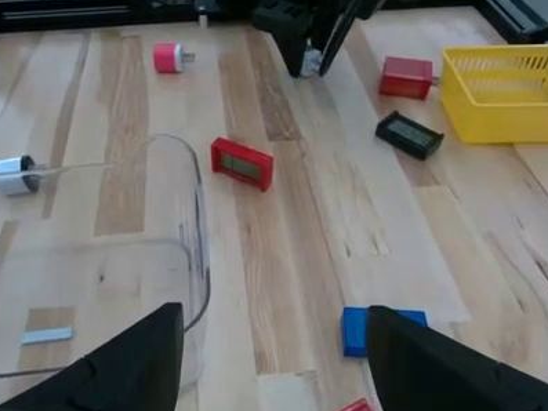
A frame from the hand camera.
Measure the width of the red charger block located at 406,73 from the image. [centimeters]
approximately 5.6 centimeters
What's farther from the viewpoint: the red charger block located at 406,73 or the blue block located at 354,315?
the red charger block
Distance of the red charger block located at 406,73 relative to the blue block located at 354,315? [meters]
approximately 0.334 meters
